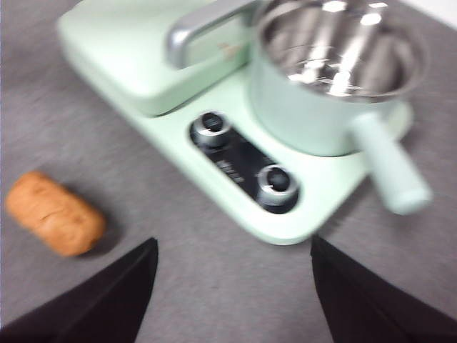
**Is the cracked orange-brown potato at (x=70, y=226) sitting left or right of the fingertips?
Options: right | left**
left

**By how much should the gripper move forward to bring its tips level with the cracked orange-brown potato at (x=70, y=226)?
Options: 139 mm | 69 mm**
139 mm

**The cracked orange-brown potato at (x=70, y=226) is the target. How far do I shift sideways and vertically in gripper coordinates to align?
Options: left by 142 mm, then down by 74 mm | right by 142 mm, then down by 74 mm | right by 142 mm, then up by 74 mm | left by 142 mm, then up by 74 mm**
left by 142 mm, then down by 74 mm

